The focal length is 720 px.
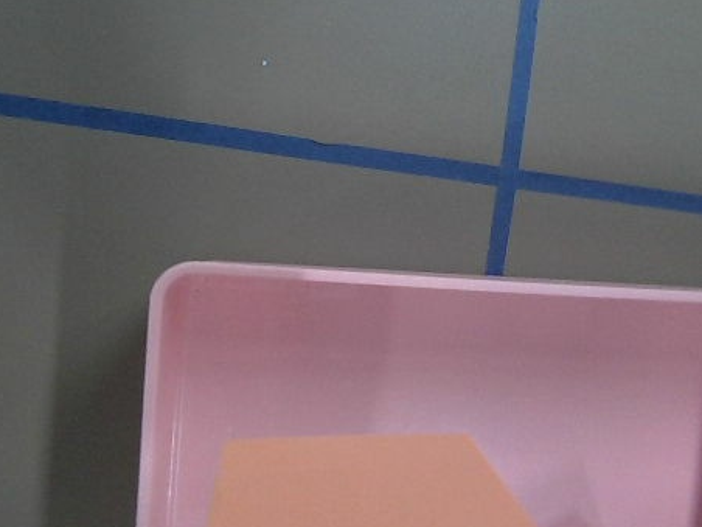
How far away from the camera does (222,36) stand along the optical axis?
1.093 feet

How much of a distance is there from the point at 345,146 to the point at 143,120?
9.6 centimetres

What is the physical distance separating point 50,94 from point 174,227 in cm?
8.2

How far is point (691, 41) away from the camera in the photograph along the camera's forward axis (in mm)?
379

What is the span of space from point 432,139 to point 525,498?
0.192m

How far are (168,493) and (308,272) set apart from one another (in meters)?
0.159

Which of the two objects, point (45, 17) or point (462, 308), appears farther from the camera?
point (462, 308)

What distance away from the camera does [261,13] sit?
336 mm

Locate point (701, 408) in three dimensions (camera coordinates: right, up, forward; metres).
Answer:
(0.188, -0.077, 0.399)

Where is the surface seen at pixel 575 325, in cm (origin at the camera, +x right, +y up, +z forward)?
(11.6, -3.2, 38.0)

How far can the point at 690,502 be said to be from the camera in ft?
1.324

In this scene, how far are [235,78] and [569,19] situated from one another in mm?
171

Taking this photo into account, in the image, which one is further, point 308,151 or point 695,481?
point 695,481

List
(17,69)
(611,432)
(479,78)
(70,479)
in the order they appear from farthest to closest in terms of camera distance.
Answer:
(611,432) > (479,78) > (70,479) > (17,69)

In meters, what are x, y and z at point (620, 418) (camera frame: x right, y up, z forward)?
(0.142, -0.082, 0.390)

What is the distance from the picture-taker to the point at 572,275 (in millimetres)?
379

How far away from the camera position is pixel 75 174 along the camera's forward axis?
12.78 inches

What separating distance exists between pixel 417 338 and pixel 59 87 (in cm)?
20.7

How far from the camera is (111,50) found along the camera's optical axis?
323mm

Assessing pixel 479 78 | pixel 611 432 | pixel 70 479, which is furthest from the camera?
pixel 611 432

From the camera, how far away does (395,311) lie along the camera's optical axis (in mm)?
360

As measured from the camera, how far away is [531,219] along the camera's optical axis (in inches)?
14.64

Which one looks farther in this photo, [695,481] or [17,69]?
[695,481]
